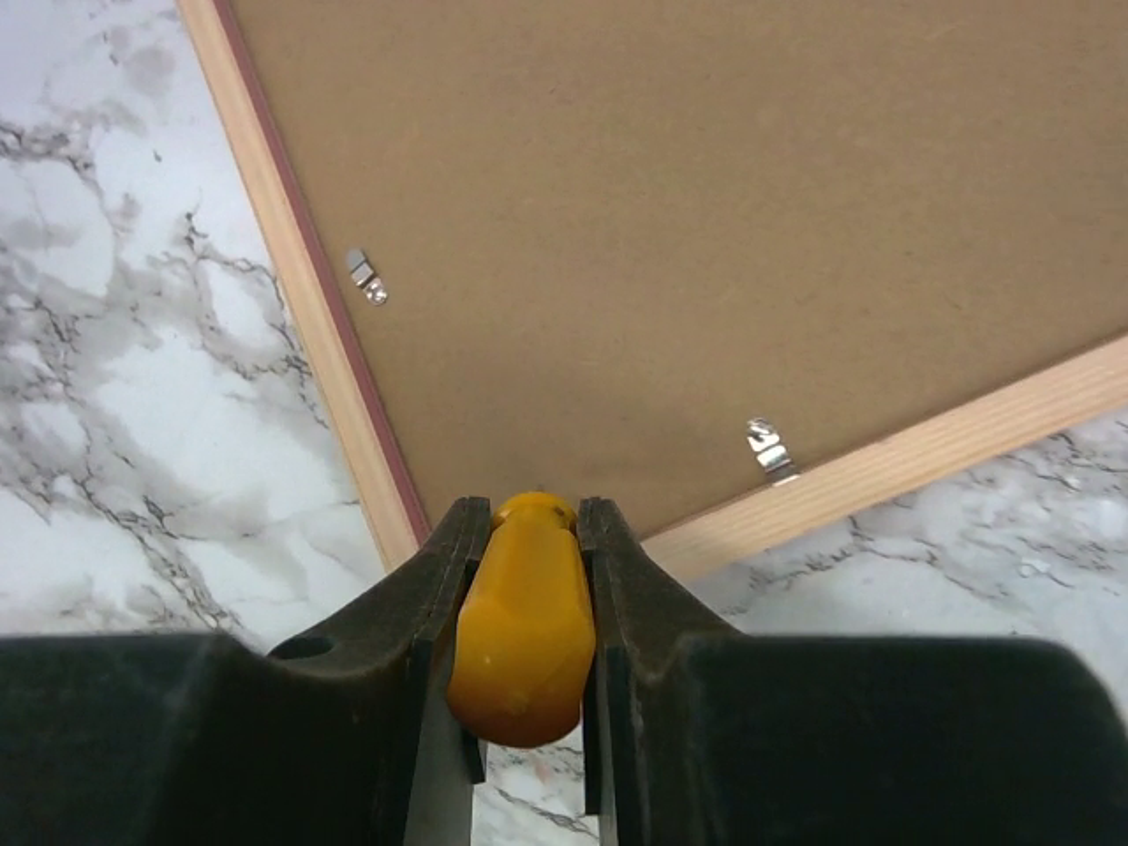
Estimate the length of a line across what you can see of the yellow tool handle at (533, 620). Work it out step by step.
Actual span ~ 1.6 cm
Endpoints: (462, 610), (593, 629)
Apparent span = sqrt((593 - 462)**2 + (629 - 610)**2) = 132 px
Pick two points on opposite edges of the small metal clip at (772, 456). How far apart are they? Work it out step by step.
Actual span ~ 2.0 cm
Endpoints: (753, 420), (786, 482)
Apparent span = sqrt((786 - 753)**2 + (482 - 420)**2) = 70 px
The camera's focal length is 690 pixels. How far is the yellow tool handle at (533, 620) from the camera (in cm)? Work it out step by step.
Depth = focal length * actual span / apparent span = 690 * 1.6 / 132 = 8.4 cm
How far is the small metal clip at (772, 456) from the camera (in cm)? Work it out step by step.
Depth = focal length * actual span / apparent span = 690 * 2.0 / 70 = 19.7 cm
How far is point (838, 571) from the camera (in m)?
0.205
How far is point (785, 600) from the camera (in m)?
0.209
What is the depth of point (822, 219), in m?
0.201
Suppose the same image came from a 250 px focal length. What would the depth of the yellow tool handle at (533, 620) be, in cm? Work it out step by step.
Depth = focal length * actual span / apparent span = 250 * 1.6 / 132 = 3.0 cm
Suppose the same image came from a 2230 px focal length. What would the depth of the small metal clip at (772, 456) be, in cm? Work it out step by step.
Depth = focal length * actual span / apparent span = 2230 * 2.0 / 70 = 63.7 cm
